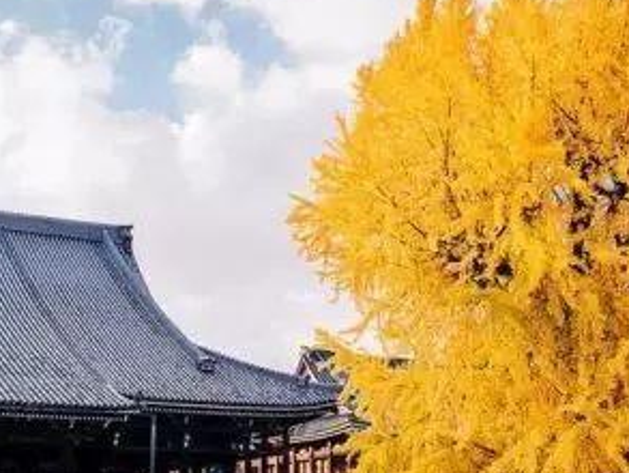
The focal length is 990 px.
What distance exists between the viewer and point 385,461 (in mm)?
15150

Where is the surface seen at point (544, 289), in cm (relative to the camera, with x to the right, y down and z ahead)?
(332, 76, 1415)

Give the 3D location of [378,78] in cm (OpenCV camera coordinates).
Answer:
(105, -255, 1598)

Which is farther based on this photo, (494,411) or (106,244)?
(106,244)

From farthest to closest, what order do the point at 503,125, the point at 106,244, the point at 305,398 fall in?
the point at 106,244 > the point at 305,398 > the point at 503,125

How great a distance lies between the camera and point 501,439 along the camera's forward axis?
14375mm

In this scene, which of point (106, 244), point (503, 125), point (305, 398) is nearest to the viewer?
point (503, 125)

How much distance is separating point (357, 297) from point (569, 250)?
11.4 feet

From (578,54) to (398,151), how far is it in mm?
2994

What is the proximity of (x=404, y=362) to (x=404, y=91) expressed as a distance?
14.4 feet

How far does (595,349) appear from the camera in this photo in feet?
44.8

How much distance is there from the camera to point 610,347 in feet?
45.0

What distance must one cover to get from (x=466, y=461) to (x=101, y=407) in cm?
1576

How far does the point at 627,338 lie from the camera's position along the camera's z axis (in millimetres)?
13055

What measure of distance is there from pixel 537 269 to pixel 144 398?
18132mm

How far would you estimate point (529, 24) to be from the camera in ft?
47.1

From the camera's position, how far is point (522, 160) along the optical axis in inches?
536

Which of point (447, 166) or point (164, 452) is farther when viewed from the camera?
point (164, 452)

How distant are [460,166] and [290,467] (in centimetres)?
2774

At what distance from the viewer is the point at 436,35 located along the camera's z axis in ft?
51.0

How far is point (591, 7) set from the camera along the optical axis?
14.6 metres

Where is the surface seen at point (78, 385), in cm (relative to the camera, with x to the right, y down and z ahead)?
(-705, 447, 2984)

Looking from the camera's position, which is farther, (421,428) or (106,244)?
(106,244)
